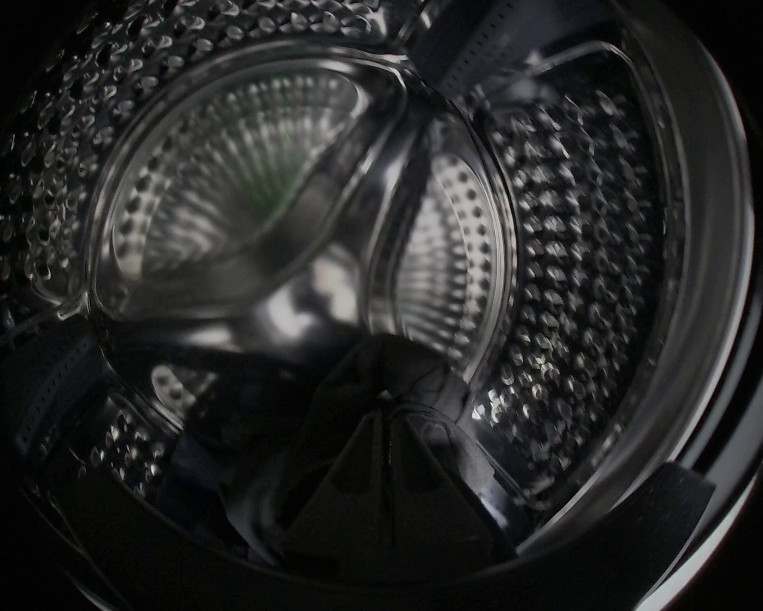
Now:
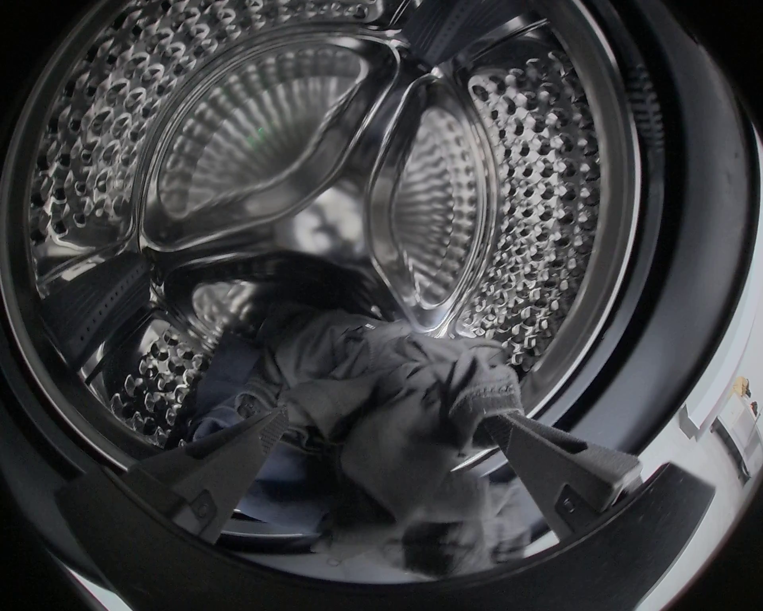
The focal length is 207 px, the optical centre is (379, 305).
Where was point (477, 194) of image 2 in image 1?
[492, 259]
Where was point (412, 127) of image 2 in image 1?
[421, 177]
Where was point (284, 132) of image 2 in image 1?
[260, 177]
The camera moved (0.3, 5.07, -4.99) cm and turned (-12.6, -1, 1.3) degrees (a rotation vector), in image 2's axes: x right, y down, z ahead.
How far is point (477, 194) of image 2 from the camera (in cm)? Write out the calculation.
Same point in image 1: (492, 259)
Lens distortion: too large to triangulate
Depth by eye ≈ 29.0 cm
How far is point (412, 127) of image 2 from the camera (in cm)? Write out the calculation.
Same point in image 1: (421, 177)
Lens distortion: too large to triangulate
Depth by eye ≈ 19.7 cm
